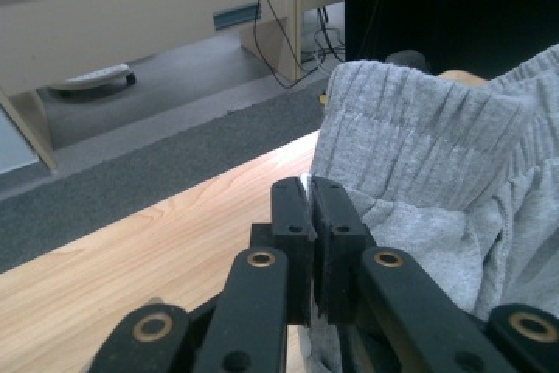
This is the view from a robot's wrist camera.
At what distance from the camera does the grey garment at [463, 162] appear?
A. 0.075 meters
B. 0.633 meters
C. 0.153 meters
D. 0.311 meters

C

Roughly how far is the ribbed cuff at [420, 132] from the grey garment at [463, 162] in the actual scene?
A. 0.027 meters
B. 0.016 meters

A

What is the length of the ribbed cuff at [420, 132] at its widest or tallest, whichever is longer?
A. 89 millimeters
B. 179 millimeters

A

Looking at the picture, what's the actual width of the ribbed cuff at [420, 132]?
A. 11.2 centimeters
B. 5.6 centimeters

B

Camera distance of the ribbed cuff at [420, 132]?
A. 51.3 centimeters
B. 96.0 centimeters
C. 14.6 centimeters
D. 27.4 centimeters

C

